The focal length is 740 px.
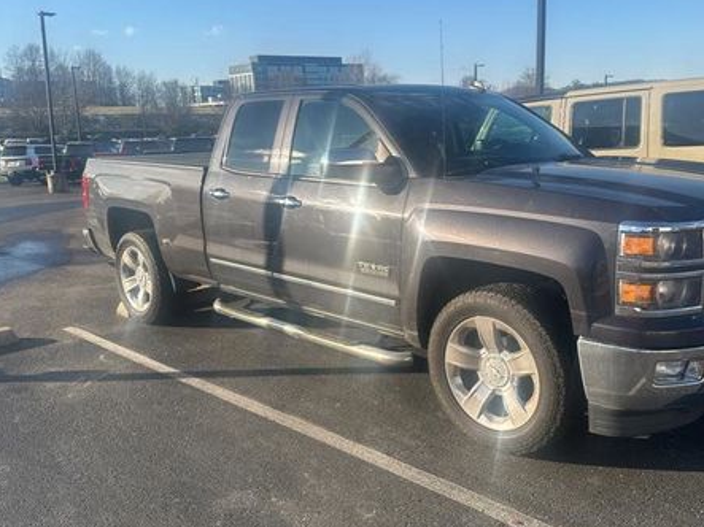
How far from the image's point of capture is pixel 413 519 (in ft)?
10.7

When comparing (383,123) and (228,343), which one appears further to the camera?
(228,343)

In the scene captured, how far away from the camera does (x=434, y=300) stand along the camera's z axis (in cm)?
414

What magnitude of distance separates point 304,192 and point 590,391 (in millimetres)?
2183

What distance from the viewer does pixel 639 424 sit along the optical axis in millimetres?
3337

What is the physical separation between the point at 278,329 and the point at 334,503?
1767mm

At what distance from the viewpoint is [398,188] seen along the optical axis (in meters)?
4.10

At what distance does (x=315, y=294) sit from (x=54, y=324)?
10.5 ft

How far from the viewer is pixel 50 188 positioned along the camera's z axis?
86.9 ft

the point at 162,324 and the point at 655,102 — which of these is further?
the point at 655,102

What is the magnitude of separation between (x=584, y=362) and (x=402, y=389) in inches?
66.0

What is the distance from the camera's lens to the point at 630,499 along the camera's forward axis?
334cm

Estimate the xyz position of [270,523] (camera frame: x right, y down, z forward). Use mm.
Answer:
(-355, 1144, 3286)

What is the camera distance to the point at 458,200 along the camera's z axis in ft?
12.5

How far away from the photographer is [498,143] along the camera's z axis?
15.2ft

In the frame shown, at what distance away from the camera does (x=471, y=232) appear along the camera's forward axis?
3701 mm

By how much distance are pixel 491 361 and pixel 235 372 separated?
2120 millimetres

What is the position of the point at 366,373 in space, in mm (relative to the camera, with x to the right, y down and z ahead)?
(100, 756, 5083)

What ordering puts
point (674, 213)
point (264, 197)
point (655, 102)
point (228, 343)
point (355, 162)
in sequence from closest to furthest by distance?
point (674, 213) < point (355, 162) < point (264, 197) < point (228, 343) < point (655, 102)

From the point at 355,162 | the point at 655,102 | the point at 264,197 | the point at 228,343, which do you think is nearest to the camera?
the point at 355,162

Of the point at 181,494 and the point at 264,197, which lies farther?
the point at 264,197

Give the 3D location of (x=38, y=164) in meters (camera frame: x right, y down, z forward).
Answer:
(-13.05, -4.15, 31.35)

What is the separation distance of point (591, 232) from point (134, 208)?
13.8 feet
